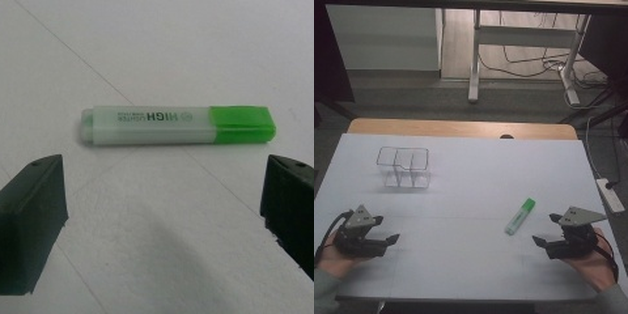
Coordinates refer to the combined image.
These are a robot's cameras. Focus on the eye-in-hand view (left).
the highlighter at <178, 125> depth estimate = 17.5 centimeters
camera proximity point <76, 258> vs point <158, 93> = Point <76, 258>
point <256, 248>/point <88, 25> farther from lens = Point <88, 25>
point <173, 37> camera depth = 24.5 centimeters
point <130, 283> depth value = 13.6 centimeters
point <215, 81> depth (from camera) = 22.1 centimeters
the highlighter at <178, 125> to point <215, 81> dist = 6.7 centimeters
